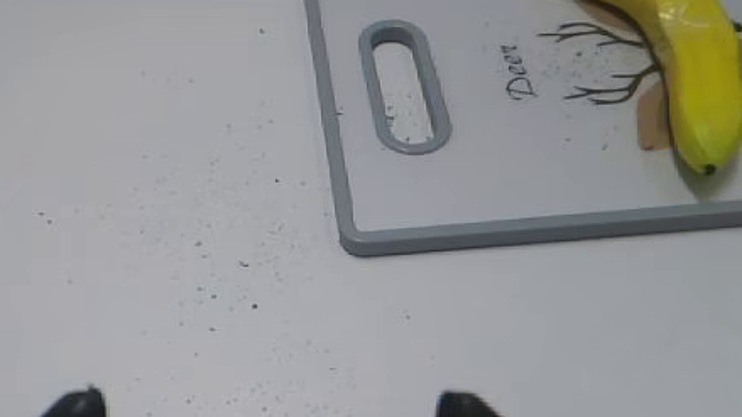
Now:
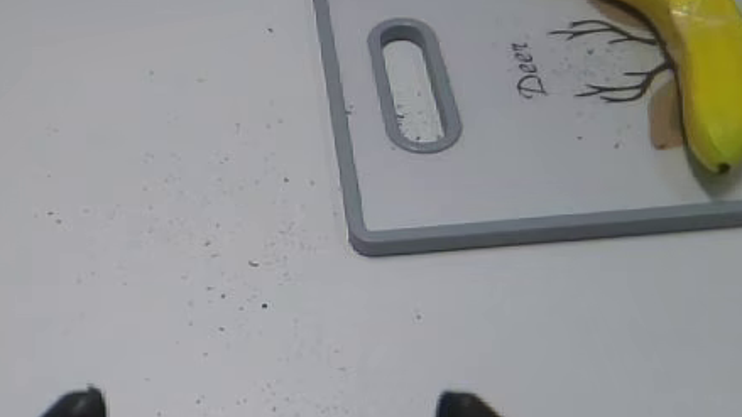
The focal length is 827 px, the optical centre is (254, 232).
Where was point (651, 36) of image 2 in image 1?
[639, 38]
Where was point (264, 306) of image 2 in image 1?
[254, 306]
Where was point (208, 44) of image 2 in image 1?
[200, 45]
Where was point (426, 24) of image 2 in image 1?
[417, 26]
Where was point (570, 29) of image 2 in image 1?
[559, 31]
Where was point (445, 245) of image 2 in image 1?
[434, 246]
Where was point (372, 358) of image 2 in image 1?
[362, 358]
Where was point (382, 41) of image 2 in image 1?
[373, 43]
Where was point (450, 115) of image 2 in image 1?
[440, 117]
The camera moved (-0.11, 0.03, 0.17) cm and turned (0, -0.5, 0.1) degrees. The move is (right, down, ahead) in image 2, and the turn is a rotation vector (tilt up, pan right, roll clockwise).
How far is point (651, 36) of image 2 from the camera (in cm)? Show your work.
Same point in image 1: (639, 38)
Lens distortion: small
Without the rotation = (639, 38) rotated by (0, 0.5, -0.1) degrees = (647, 37)
Disparity in x = 647 - 651 = -4 px, too small to triangulate
Estimated depth: about 47.8 cm
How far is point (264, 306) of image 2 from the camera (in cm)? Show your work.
Same point in image 1: (254, 306)
Lens distortion: small
Without the rotation = (254, 306) rotated by (0, 0.5, -0.1) degrees = (261, 306)
Disparity in x = 261 - 264 = -3 px, too small to triangulate
Estimated depth: about 39.6 cm
